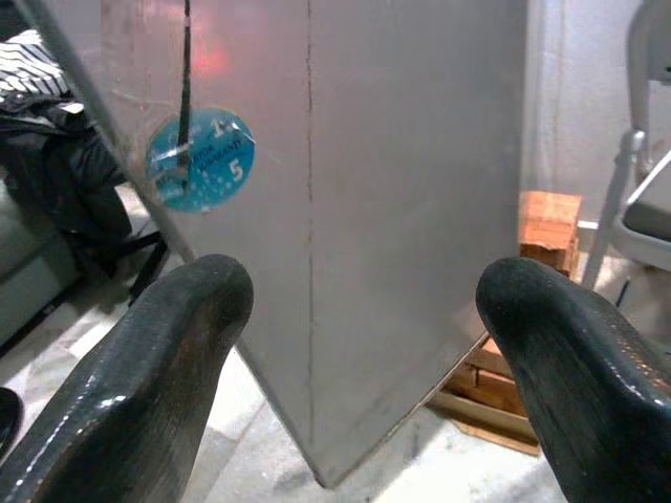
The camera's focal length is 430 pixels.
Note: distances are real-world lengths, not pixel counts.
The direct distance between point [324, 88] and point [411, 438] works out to 75.5 cm.
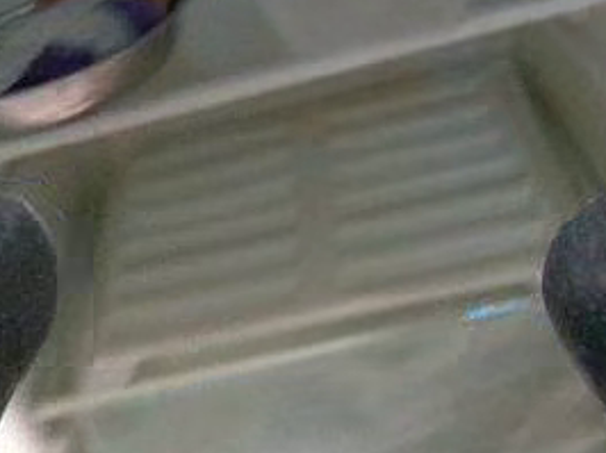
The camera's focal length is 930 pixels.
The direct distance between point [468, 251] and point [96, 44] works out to 25.0 cm.
